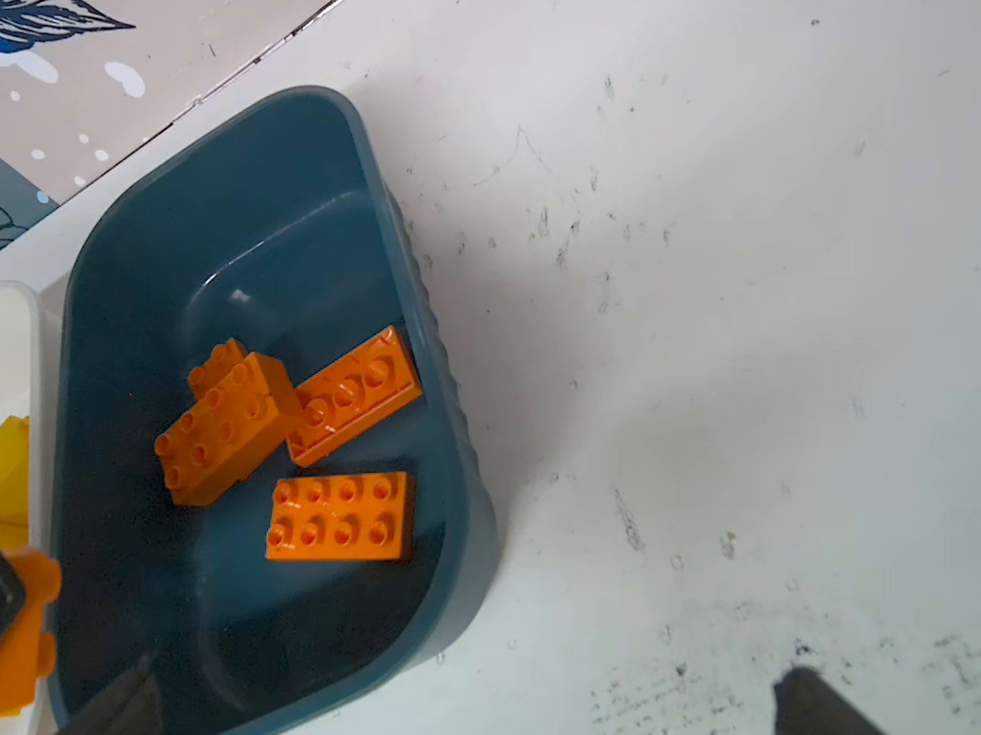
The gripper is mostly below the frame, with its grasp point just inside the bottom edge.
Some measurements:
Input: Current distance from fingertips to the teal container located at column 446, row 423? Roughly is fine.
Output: About 4 in.
